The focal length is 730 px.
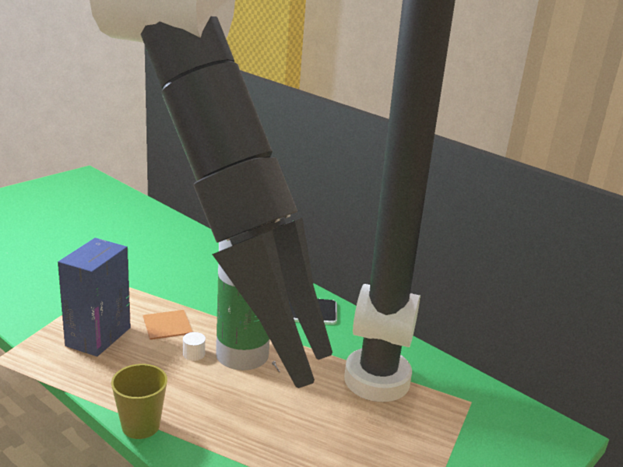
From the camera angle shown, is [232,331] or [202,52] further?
[232,331]

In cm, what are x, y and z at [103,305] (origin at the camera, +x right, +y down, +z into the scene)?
(-33.0, 11.5, 116.1)

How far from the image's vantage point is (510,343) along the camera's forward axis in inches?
55.13

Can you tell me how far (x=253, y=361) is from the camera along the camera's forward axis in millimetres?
1177

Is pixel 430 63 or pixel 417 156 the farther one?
pixel 417 156

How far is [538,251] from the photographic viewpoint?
1.303 metres

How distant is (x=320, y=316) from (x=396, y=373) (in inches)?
22.18

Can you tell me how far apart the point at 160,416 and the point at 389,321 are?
0.356 meters

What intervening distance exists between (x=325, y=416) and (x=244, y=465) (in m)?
0.156

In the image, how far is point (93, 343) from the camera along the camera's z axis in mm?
1170

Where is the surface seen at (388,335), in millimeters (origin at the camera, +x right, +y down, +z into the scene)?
(115, 153, 1091)

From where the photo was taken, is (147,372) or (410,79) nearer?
(410,79)

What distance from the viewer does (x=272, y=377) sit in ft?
3.838

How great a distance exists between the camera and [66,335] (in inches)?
46.67

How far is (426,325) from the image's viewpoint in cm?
152.9

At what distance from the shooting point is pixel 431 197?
1.426m

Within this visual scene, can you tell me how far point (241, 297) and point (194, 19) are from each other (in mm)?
635
